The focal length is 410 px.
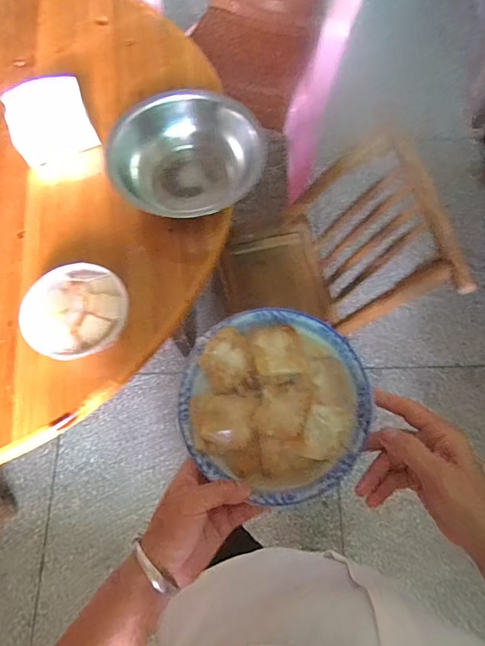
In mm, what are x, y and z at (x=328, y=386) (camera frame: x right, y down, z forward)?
(81, 60, 390)

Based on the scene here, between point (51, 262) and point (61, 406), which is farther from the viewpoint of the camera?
point (51, 262)

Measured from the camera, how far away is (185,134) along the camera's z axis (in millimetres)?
729

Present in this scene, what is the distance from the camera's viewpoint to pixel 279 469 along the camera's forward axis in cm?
37.9

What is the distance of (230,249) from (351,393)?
2.546 ft

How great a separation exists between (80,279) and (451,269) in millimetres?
614

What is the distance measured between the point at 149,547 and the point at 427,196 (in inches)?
27.76

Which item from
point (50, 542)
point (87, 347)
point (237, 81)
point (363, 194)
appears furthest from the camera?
point (237, 81)

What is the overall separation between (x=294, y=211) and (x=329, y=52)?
1.370 ft

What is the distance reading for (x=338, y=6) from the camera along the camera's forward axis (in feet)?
3.316

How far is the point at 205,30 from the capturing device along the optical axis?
1.343 m

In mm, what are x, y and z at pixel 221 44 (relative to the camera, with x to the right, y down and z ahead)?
(-68, -919, 1365)

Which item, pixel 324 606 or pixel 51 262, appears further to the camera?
pixel 51 262

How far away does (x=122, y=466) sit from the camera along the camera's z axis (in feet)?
3.948

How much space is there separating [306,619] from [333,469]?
0.114m

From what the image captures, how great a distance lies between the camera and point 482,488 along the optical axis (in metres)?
0.318

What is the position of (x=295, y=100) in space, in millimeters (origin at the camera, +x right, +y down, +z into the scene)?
(148, -622, 1154)

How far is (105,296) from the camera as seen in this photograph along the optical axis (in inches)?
23.87

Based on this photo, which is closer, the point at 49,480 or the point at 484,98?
the point at 49,480

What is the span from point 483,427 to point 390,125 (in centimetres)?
93.6

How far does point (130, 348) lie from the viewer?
662 mm

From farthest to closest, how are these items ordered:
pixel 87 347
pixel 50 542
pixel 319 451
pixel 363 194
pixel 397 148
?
pixel 50 542 → pixel 363 194 → pixel 397 148 → pixel 87 347 → pixel 319 451

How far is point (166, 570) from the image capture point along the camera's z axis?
0.324 m
